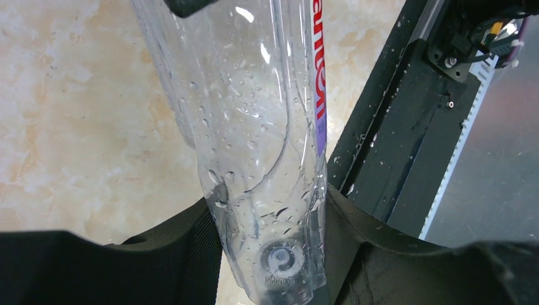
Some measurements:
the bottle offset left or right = Left: 9 mm
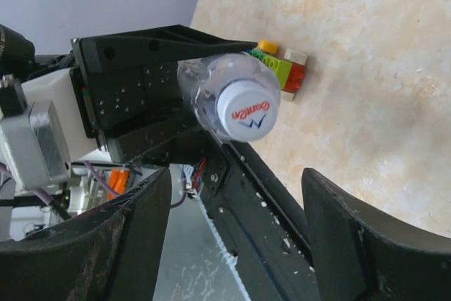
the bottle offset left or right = Left: 5 mm
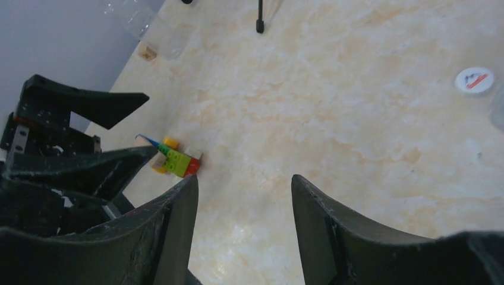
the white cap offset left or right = Right: 243 mm
